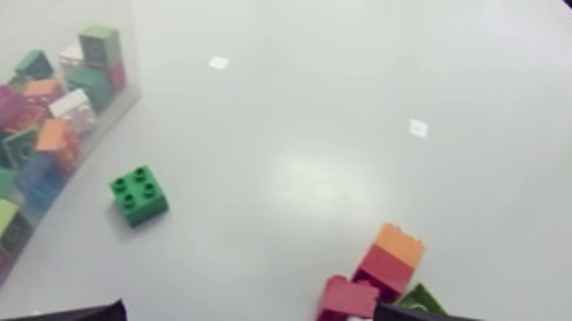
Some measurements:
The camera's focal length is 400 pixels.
Q1. Is the breadth of the green brick smaller than 8 centimetres? Write 1 for yes and 0 for no.
A1. 1

